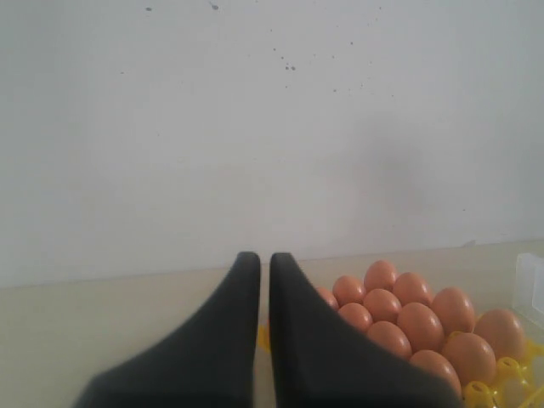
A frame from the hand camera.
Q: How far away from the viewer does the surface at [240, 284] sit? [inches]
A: I'd estimate 3.6 inches.
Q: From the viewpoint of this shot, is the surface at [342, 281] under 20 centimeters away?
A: no
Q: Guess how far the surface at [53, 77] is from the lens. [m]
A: Roughly 0.607 meters.
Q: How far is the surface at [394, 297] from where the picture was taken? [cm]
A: About 46.1 centimeters from the camera.
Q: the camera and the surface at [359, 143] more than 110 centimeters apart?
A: no
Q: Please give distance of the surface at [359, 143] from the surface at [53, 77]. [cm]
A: About 46.6 centimeters.
